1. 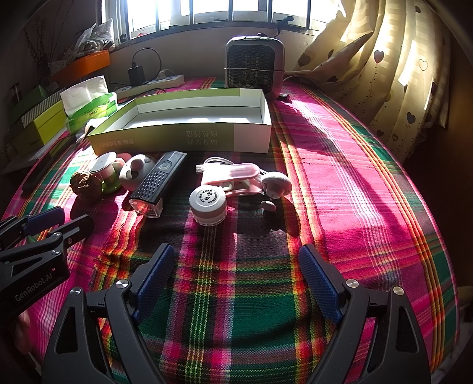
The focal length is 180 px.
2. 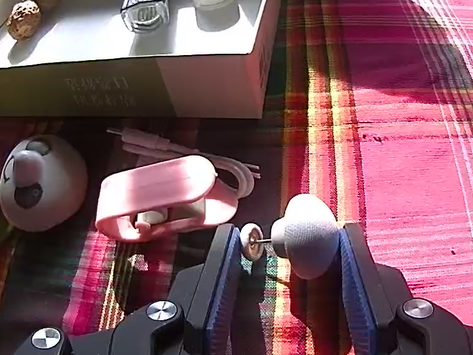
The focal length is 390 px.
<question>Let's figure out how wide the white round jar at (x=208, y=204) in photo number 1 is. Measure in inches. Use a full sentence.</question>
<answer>The width across the white round jar at (x=208, y=204) in photo number 1 works out to 1.0 in.</answer>
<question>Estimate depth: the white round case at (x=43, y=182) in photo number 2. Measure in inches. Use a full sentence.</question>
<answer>The camera sees the white round case at (x=43, y=182) in photo number 2 at a depth of 5.2 in.</answer>
